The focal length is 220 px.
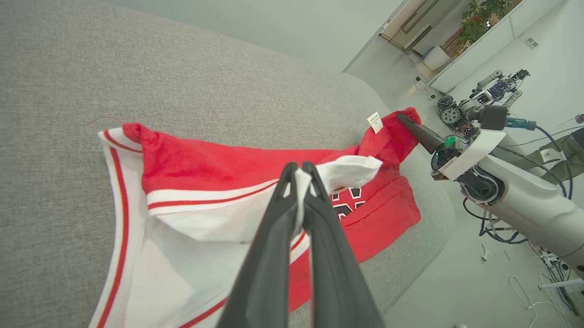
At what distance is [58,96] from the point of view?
0.545ft

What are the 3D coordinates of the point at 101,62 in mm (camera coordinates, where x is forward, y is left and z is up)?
(202, 181, 91)

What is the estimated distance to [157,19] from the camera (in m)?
0.291

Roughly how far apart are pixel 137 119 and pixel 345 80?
19.25 inches

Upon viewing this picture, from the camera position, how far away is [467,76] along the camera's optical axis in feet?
9.368

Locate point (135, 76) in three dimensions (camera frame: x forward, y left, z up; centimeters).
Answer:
(21.4, 15.5, 8.0)

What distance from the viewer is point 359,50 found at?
0.879 meters

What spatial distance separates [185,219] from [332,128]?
28.6 centimetres

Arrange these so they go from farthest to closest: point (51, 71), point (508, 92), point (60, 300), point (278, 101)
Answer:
point (508, 92)
point (278, 101)
point (51, 71)
point (60, 300)

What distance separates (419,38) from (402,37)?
0.297 meters

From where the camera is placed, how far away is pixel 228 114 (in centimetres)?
25.7

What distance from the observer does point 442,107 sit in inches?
99.59

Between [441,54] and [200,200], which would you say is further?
[441,54]

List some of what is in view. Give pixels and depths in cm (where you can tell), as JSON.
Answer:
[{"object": "jersey", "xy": [228, 164], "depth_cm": 20.6}, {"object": "white cloth", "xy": [298, 179]}]

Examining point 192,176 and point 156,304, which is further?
point 192,176

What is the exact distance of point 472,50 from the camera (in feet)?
8.273

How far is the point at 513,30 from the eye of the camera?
234.9 cm

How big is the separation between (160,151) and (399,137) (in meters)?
0.346
